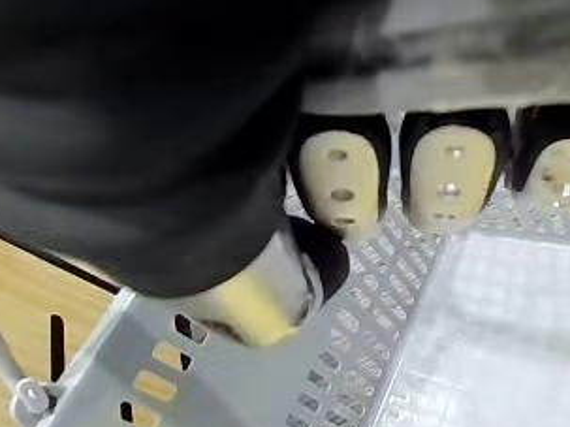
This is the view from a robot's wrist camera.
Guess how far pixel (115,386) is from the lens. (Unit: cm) 20.7
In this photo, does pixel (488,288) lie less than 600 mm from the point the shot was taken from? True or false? True
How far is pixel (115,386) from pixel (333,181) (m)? 0.149
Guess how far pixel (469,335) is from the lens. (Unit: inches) 13.4
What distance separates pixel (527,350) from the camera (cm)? 31.8
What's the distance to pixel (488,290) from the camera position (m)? 0.351
